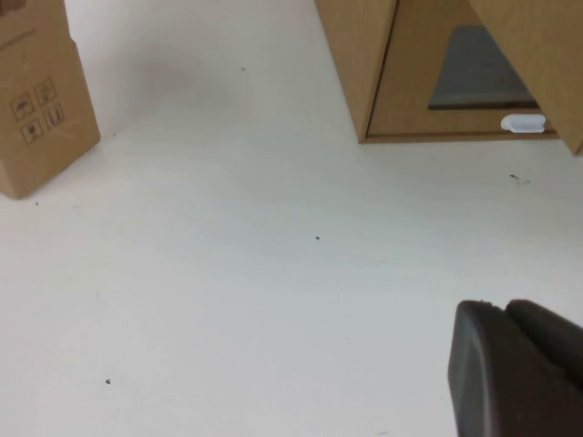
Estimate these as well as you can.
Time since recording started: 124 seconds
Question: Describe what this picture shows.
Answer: A pale surface with a few dark specks has brown cardboard at the upper left and upper right, and dark gripper fingers at the lower right.

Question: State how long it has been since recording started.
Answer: It has been 124 seconds since recording started.

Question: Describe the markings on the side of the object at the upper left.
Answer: Small dark symbols in square frames

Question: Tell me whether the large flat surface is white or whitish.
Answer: Yes, it is.

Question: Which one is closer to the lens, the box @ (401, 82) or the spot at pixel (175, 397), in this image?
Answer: The spot at pixel (175, 397).

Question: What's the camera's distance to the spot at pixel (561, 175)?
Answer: Roughly 43.0 centimeters.

